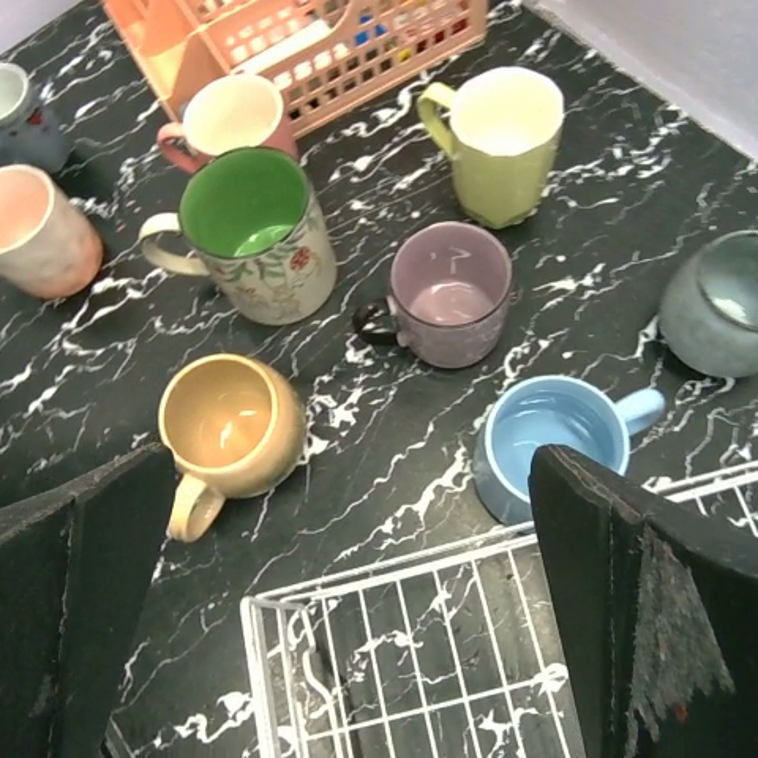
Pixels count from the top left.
The gap between the jaw tips and the tan cup at <232, 414> is about 359 mm.
The forward offset of the light blue mug at <548, 409> from the gripper's fingertips along the gripper's axis is 197 mm.
The gap from the gripper tips to the green-lined mug at <250, 220> is around 431 mm.
Along the gripper's pointing direction, the dish rack at <422, 654> lies ahead of the fingertips by 50 mm.
To grasp the dish rack at <422, 654>, the jaws have to slide right.
